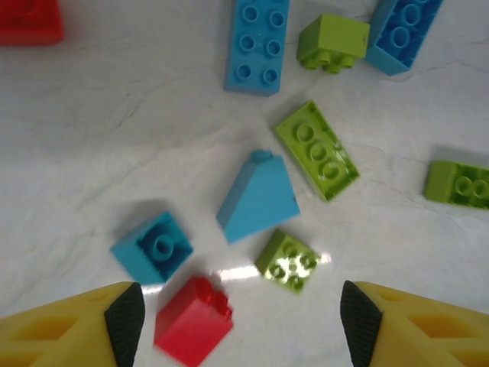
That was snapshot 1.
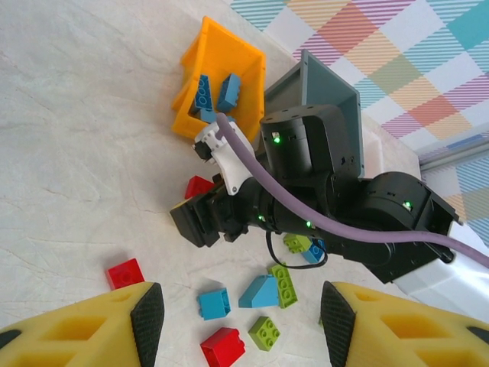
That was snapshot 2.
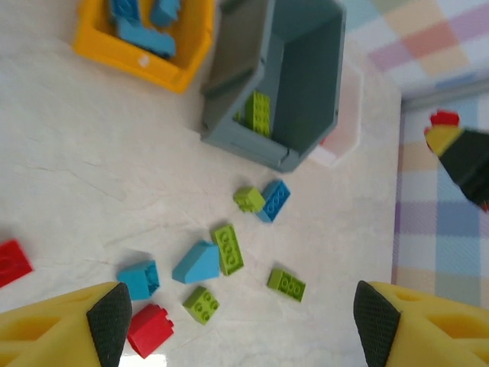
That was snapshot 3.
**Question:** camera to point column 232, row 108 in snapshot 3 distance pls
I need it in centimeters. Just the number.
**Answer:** 33.4

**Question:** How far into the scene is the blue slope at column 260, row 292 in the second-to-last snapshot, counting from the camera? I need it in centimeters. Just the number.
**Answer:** 41.0

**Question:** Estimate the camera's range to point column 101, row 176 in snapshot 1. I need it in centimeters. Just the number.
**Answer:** 18.4

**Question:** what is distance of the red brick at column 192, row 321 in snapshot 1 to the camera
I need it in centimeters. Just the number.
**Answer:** 17.6

